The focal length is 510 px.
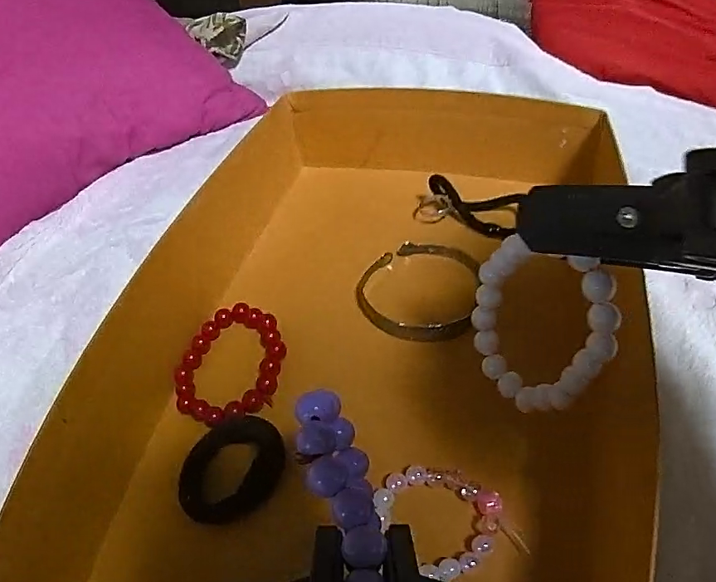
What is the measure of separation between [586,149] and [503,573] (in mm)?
240

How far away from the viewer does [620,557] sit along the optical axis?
120 millimetres

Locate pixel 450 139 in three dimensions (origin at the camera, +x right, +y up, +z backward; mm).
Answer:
(57, 97, -310)

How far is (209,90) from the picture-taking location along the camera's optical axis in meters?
0.506

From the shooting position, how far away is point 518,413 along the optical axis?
0.192 metres

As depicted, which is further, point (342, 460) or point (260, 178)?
point (260, 178)

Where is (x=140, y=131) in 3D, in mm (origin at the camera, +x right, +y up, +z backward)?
(-209, 167, -455)

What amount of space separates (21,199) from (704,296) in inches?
20.55

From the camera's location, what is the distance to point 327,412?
11.9 cm

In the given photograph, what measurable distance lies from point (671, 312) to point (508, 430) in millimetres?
132

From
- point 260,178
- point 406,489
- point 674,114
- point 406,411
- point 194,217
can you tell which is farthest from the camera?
point 674,114

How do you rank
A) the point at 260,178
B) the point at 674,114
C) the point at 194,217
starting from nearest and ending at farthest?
1. the point at 194,217
2. the point at 260,178
3. the point at 674,114

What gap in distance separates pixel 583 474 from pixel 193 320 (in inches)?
7.46

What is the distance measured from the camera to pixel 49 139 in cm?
39.3

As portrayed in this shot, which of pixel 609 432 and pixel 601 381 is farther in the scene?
pixel 601 381

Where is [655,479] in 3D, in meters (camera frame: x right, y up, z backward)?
(0.081, -0.046, -0.114)

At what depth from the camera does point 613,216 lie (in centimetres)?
11.0

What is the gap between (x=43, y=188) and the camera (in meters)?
0.394

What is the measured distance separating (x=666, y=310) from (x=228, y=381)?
0.230 metres

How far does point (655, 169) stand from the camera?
37.4 cm

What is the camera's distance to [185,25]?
0.607 meters

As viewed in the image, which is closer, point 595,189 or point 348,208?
point 595,189

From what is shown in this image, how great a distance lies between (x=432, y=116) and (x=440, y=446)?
0.673ft
